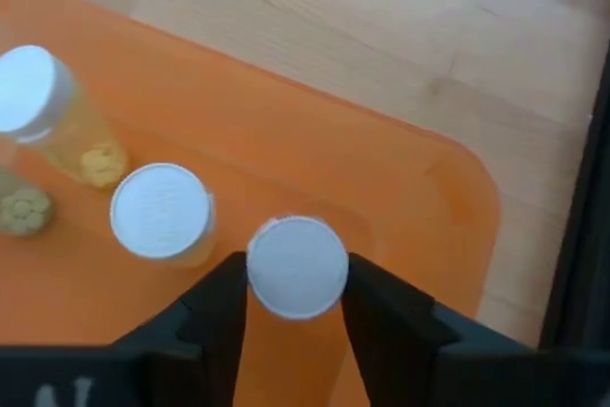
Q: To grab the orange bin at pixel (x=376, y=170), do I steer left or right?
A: Right
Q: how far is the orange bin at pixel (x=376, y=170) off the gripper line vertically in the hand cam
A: Up 1.2 centimetres
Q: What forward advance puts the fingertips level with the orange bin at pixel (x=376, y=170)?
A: 6.4 centimetres
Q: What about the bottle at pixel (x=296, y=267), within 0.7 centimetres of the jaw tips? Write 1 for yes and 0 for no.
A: 0
